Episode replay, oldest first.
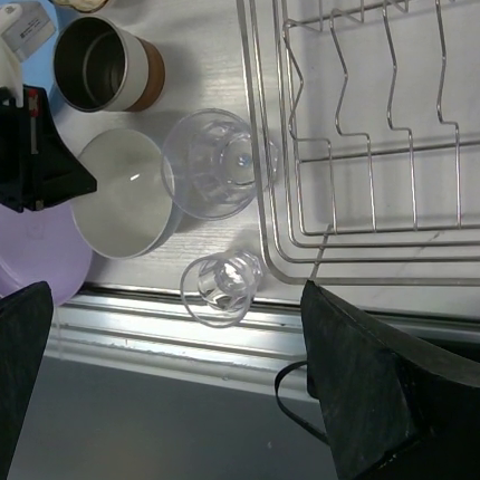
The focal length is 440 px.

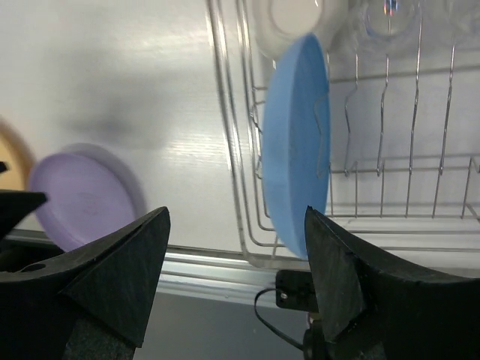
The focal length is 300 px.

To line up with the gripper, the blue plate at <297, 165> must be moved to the left in this image.
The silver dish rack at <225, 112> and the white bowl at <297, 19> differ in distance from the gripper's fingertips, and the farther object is the silver dish rack.
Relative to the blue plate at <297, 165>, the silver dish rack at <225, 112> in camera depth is farther.
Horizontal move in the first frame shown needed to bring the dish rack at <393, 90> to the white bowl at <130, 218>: left.
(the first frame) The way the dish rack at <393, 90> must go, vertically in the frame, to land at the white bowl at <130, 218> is down.
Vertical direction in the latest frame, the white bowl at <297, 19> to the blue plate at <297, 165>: down.
